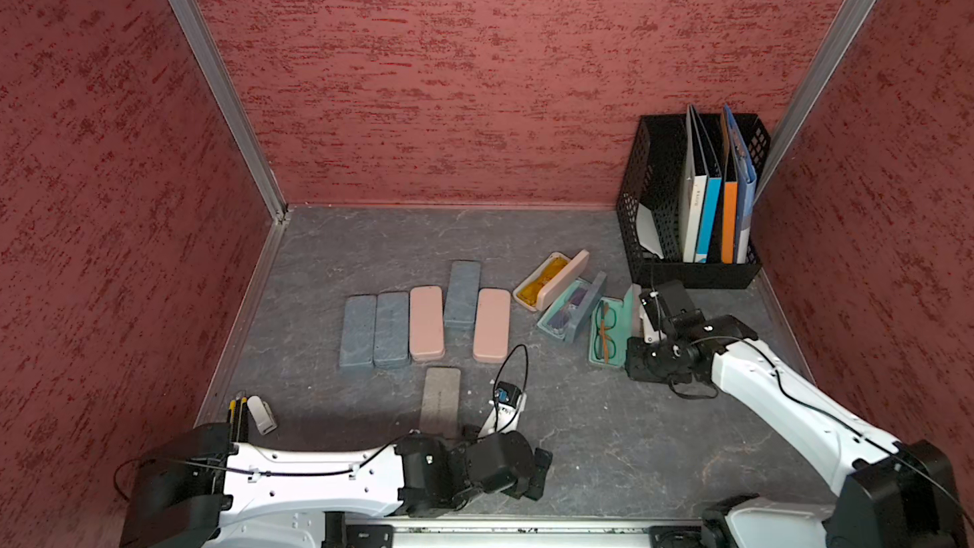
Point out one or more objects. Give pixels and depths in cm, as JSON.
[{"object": "pink case with yellow glasses", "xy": [552, 278], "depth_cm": 99.3}, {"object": "black mesh file holder", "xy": [648, 208], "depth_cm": 121.5}, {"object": "orange book", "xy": [729, 194], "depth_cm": 89.3}, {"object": "white book", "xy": [693, 195], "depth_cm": 89.7}, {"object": "cyan book", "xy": [709, 232], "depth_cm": 96.4}, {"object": "blue book", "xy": [747, 186], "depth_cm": 85.9}]
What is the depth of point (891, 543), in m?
0.406
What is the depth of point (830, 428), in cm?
46.6
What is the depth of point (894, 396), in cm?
80.3
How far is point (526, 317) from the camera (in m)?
1.032
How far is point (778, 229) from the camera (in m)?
1.118
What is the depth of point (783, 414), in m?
0.505
